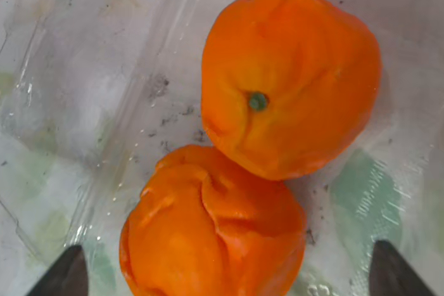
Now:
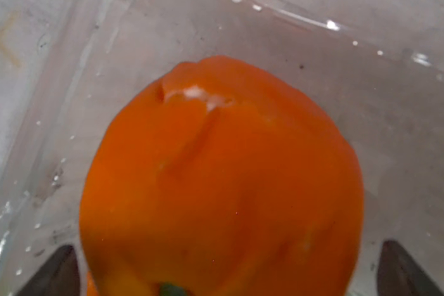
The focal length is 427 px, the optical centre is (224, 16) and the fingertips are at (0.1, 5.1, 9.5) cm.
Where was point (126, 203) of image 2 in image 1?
[230, 47]
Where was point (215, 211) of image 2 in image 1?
[282, 45]
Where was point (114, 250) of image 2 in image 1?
[222, 74]
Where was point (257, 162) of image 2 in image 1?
[307, 19]
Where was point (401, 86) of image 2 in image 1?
[415, 13]
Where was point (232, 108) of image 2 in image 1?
out of view
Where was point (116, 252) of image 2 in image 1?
[223, 75]
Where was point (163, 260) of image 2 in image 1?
[252, 77]
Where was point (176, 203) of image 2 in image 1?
[261, 44]
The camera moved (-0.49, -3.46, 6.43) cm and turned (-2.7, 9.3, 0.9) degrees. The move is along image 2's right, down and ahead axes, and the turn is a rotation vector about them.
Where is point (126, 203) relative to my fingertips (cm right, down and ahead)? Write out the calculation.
Same point in image 1: (230, 47)
Lens distortion: small
Without the rotation = (230, 47) rotated by (2.7, -9.3, -0.9) degrees = (161, 27)
Disparity in y = 27 - 203 = -176 px
Pixels from centre = 27 - 16 = 11 px
Depth = (focal length * move down - pixels from centre * move ahead) / disparity = (427 * (-3.46) - 11 * 6.43) / (-176) = (-1477.42 - 70.73) / (-176) = -1548.15 / (-176) = 8.8 cm
Right of the camera ~ -2.0 cm
Down from the camera ~ 3.6 cm
From the fingertips = (right, down, depth) - fingertips = (-2.0, 3.6, 8.8) - (0.1, 5.1, 9.5) = (-2.1, -1.5, -0.7) cm
Between the fingers? maybe
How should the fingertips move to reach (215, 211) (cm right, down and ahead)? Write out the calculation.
Same point in image 1: (282, 45)
Lens distortion: small
Without the rotation = (282, 45) rotated by (2.7, -9.3, -0.9) degrees = (213, 24)
Disparity in y = 24 - 211 = -187 px
Pixels from centre = 24 - 16 = 8 px
Depth = (focal length * move down - pixels from centre * move ahead) / disparity = (427 * (-3.46) - 8 * 6.43) / (-187) = (-1477.42 - 51.44) / (-187) = -1528.86 / (-187) = 8.2 cm
Right of the camera ~ -0.2 cm
Down from the camera ~ 3.5 cm
From the fingertips = (right, down, depth) - fingertips = (-0.2, 3.5, 8.2) - (0.1, 5.1, 9.5) = (-0.3, -1.6, -1.3) cm
Between the fingers? no
